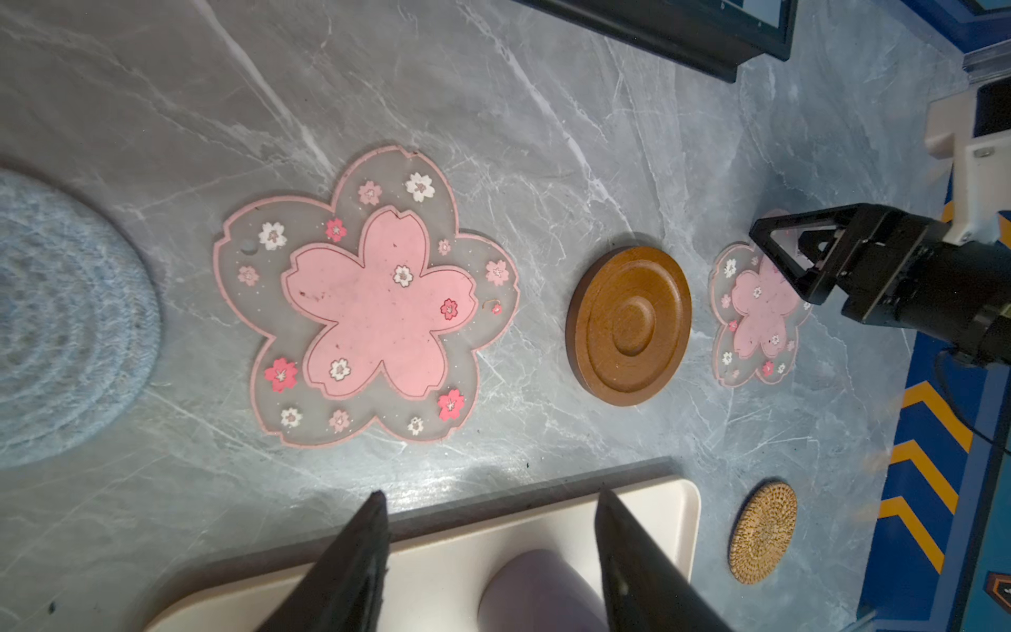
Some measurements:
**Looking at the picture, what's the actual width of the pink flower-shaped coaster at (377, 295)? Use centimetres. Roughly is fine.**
14 cm

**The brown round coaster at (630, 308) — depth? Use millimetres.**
257 mm

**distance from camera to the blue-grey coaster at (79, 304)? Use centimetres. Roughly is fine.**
14 cm

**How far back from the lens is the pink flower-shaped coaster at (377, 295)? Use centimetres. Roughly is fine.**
19 cm

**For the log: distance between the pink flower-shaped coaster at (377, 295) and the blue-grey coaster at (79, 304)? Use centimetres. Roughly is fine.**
11 cm

